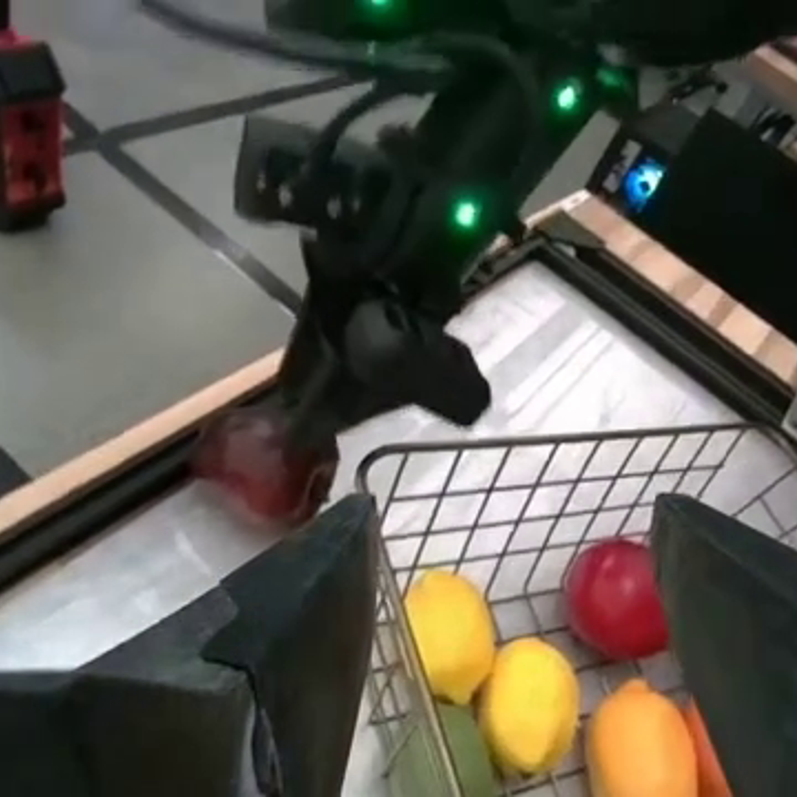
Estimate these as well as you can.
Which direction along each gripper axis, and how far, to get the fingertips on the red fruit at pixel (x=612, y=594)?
right: 3.1 in; down: 7.1 in; forward: 9.7 in
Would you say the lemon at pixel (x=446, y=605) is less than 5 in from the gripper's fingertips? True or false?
false
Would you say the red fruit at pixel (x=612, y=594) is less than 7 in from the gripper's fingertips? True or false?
false
